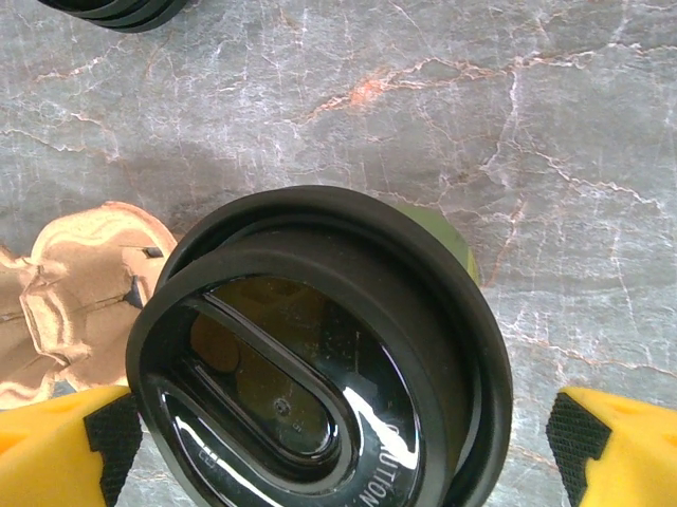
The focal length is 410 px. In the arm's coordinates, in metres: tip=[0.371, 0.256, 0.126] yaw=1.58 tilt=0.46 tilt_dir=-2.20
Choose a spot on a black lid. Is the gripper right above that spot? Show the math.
Black lid: pixel (317, 338)
Going straight down, the gripper lands at: (344, 405)
Gap right in the image ≈ -0.002 m
Gap up in the image ≈ 0.021 m
Image right, in the arm's axes = (cos(yaw), sin(yaw)) = (cos(1.58), sin(1.58)) = (-0.009, 1.000)
Image up, in the arm's axes = (-sin(yaw), cos(yaw)) = (-1.000, -0.009)
Move = gap right · image right + gap up · image up = -0.002 · (-0.009, 1.000) + 0.021 · (-1.000, -0.009) = (-0.021, -0.002) m
New position = tip + move = (0.371, 0.256) + (-0.021, -0.002) = (0.350, 0.254) m
Distance to move = √((-0.021)² + (-0.002)²) = 0.021 m
Lined up (within 0.02 m)? 0.021 ≥ 0.02, so no
